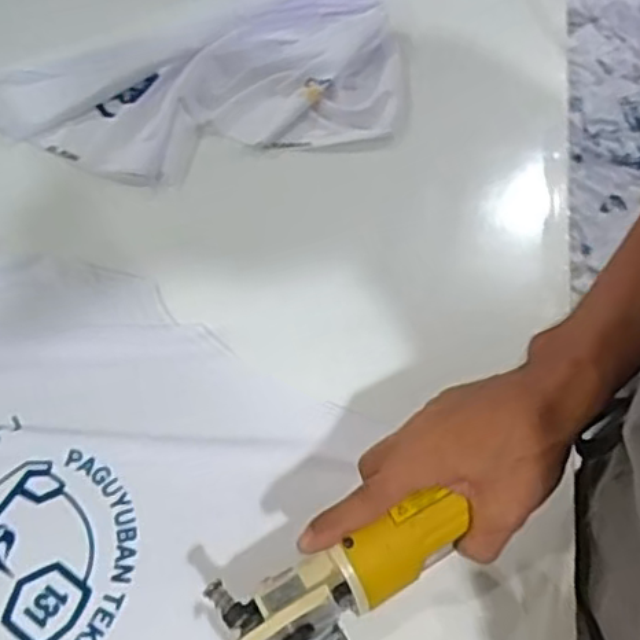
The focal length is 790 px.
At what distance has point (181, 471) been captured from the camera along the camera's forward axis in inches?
22.85

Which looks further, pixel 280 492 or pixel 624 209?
pixel 624 209

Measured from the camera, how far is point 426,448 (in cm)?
47.0

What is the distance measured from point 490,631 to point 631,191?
1.570m

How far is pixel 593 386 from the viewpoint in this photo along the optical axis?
1.442 feet

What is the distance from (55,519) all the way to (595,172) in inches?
64.39

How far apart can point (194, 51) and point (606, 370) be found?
0.611 meters

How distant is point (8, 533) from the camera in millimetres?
544

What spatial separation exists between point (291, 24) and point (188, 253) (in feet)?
1.125

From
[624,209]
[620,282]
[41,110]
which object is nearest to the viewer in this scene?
[620,282]

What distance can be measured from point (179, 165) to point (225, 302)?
0.575 ft

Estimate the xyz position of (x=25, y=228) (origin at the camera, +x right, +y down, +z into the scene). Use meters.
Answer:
(-0.267, -0.083, 0.706)

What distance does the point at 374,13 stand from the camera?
899 millimetres

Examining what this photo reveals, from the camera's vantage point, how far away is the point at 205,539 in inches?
21.64

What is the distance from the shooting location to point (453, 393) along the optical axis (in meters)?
0.496

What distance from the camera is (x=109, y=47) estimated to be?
3.004 feet

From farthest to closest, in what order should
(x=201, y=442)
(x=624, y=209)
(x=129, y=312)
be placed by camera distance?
(x=624, y=209)
(x=129, y=312)
(x=201, y=442)

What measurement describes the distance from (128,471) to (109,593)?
0.087 meters

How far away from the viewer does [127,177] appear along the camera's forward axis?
75.7cm

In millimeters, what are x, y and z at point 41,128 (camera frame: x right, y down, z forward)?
(-294, -202, 815)

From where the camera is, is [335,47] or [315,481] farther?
[335,47]

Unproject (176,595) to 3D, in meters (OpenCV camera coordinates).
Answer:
(-0.094, 0.180, 0.526)

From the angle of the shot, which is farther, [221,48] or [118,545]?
[221,48]
